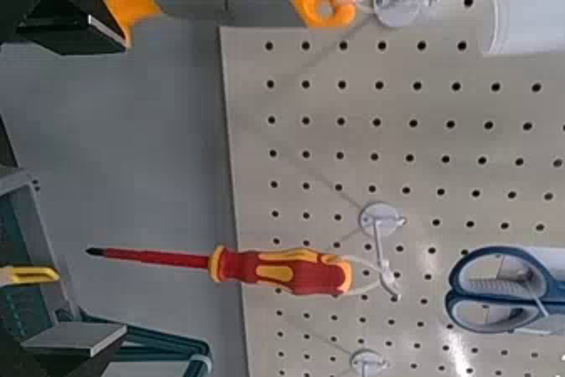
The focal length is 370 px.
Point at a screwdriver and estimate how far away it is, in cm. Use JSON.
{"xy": [300, 270], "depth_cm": 24.4}
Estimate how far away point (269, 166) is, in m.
0.320
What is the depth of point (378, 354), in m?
0.384
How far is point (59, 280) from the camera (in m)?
0.274
